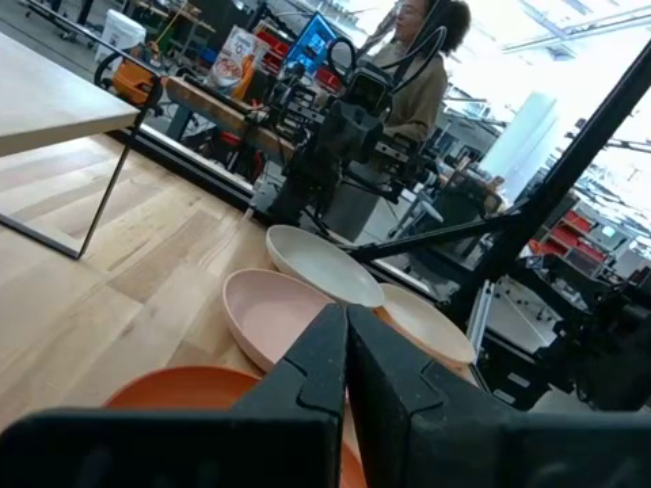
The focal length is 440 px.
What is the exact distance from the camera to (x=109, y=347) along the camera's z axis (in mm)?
328

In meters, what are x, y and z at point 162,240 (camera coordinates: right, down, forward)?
(-0.194, -0.004, 0.513)

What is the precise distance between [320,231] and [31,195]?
1.548 feet

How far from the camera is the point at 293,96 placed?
1.876 ft

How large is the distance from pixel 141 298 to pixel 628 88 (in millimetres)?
761

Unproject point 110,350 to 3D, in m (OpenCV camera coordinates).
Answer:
(-0.164, 0.081, 0.326)

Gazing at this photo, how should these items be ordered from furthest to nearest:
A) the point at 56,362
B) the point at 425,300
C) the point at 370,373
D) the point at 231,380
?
the point at 425,300 → the point at 231,380 → the point at 56,362 → the point at 370,373

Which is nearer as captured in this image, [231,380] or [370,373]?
[370,373]

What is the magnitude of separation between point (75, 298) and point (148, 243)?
146 millimetres

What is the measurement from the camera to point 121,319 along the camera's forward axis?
36.2cm

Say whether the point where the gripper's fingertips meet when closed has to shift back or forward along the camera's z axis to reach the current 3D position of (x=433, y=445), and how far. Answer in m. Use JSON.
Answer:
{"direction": "back", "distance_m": 0.057}

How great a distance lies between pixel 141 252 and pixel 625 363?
0.81 m

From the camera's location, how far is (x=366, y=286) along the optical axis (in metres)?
0.69

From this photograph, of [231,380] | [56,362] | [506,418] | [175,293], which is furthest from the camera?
[175,293]

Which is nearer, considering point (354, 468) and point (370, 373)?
point (370, 373)

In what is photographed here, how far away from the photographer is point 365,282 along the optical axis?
27.32 inches

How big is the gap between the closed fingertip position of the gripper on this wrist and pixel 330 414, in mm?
54

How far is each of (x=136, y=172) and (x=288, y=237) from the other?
0.25 m

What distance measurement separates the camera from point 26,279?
0.34m

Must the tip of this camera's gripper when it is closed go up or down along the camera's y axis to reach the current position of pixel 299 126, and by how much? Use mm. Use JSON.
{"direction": "up", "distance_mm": 179}

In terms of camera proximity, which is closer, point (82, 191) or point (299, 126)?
point (82, 191)

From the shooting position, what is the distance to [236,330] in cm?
40.6

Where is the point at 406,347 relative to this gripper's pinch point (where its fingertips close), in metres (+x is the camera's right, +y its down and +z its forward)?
(0.008, -0.002, -0.031)

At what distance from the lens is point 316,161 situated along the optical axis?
28.30 inches

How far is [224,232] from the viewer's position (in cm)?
63.4

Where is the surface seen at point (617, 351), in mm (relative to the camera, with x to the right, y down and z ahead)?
(526, 194, 802)

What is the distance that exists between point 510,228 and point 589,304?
254 millimetres
